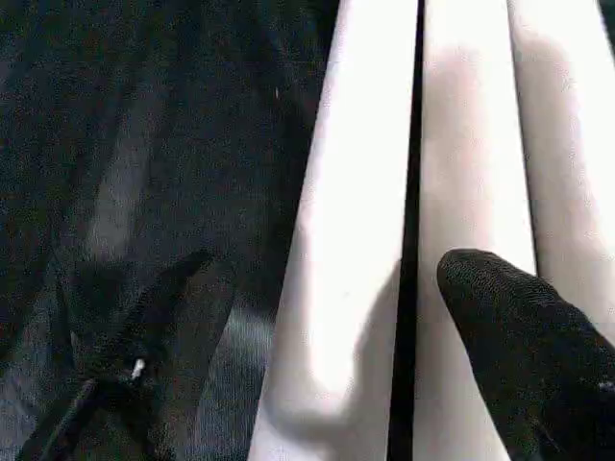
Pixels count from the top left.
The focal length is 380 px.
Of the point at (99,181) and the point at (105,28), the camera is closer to the point at (99,181).
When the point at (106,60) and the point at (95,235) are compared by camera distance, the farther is the point at (106,60).
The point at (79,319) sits 0.157 metres from the camera.
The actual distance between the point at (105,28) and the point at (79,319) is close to 0.154 metres.
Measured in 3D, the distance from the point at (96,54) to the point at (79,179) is 0.073 metres.
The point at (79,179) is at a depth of 0.176 metres.
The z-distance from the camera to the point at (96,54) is 0.198 metres.
